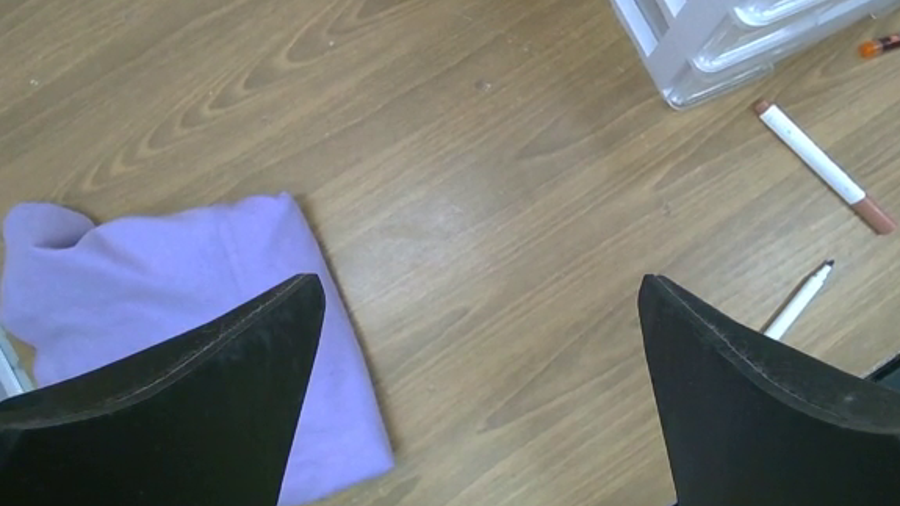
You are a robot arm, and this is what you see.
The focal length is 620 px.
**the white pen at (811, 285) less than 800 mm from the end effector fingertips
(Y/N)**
Y

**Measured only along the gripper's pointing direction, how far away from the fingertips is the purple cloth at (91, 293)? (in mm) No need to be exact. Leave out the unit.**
115

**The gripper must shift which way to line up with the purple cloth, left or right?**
left

